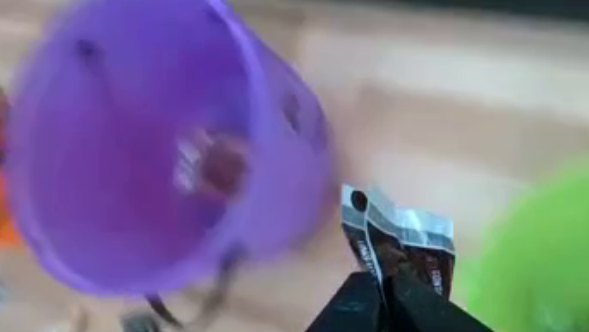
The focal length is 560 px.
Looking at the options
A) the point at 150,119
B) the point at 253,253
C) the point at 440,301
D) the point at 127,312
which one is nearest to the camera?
the point at 440,301

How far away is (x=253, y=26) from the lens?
43.5 centimetres

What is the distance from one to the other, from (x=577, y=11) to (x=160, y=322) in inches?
14.38

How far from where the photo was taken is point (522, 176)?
33.2cm

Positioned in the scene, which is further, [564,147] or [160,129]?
[160,129]

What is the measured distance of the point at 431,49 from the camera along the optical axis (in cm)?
36.9

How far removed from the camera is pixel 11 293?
522 mm

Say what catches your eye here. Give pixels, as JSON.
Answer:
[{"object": "candy", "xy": [399, 238]}]

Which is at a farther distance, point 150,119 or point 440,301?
point 150,119

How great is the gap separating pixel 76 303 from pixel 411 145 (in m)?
0.316

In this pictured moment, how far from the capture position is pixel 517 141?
0.336 m

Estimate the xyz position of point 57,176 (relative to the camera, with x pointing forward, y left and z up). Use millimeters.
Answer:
(361, 147, -7)

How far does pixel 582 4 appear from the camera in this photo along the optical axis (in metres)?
0.317

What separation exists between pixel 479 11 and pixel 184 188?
24.2 cm

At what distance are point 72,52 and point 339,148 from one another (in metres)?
0.177

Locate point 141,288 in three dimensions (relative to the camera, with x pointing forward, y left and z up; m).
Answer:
(0.282, 0.076, -0.061)

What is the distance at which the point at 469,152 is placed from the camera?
349mm

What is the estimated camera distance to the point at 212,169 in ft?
1.362
